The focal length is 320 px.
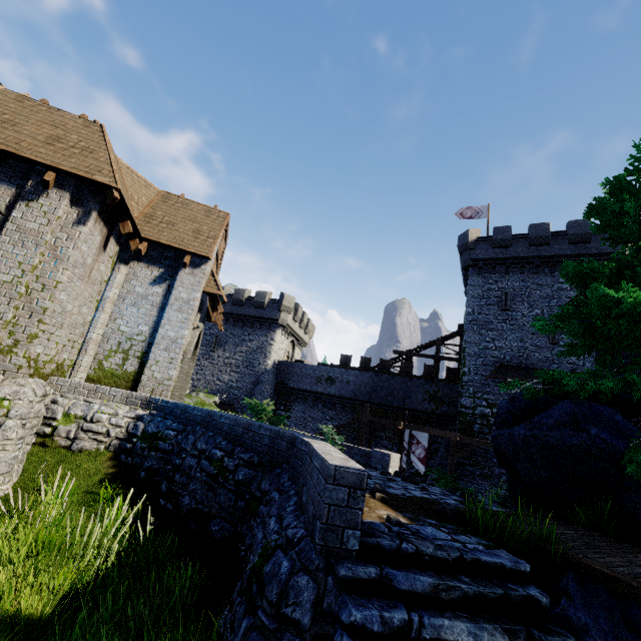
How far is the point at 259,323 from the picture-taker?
33.4 meters

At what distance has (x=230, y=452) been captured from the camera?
7.05m

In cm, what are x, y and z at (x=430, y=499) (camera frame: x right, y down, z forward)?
(203, 331, 594)

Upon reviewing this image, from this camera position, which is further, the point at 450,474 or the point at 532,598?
the point at 450,474

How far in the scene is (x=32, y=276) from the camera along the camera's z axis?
8156mm

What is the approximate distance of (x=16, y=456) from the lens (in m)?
7.44

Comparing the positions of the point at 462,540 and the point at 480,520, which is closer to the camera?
the point at 462,540

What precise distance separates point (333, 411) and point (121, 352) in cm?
2223

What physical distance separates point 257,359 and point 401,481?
26.6m

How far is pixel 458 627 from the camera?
2.79 m

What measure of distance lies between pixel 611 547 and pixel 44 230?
526 inches

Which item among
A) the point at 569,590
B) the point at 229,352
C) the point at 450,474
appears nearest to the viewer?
the point at 569,590

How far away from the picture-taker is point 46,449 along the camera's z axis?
8164 mm

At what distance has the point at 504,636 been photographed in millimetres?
2826

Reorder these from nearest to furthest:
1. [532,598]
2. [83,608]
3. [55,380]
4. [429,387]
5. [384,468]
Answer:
1. [532,598]
2. [83,608]
3. [55,380]
4. [384,468]
5. [429,387]

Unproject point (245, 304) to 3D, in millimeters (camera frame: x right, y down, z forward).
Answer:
(-7981, -1660, 34281)

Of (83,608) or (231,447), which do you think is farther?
(231,447)

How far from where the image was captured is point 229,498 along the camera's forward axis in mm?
6336

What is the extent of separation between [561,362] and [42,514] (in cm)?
2760

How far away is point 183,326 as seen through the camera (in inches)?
464

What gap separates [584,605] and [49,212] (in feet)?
41.4

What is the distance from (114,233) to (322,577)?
38.3ft

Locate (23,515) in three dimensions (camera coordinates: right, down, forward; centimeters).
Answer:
(-556, 364, 600)
